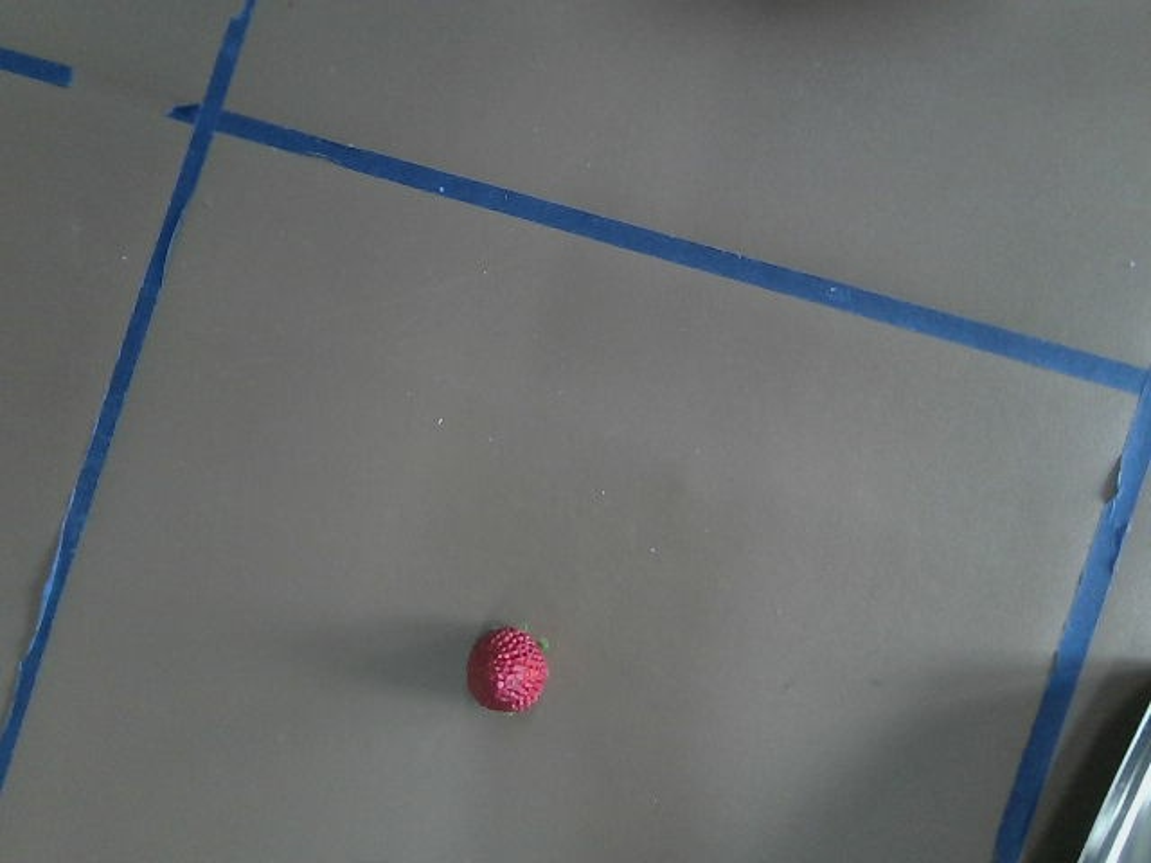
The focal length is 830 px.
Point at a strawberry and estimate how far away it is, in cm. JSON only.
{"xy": [506, 664], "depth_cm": 30.6}
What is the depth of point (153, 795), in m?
0.356
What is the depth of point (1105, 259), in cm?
30.7
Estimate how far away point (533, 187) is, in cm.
34.0
